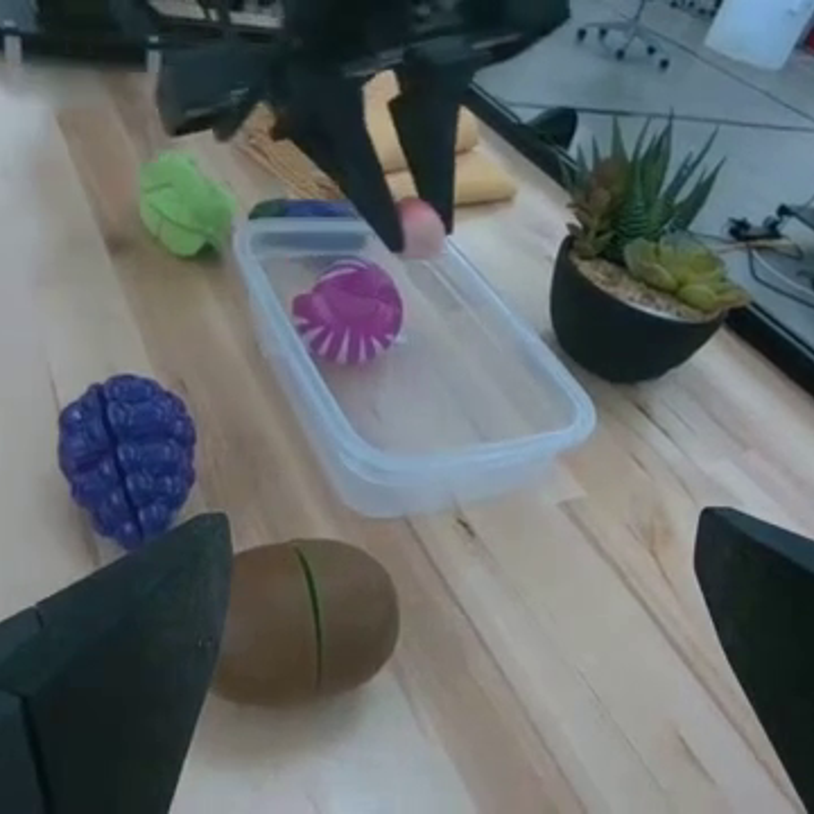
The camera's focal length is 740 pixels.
The gap from the gripper tips to the tupperware @ (439, 430) is around 0.256 m.
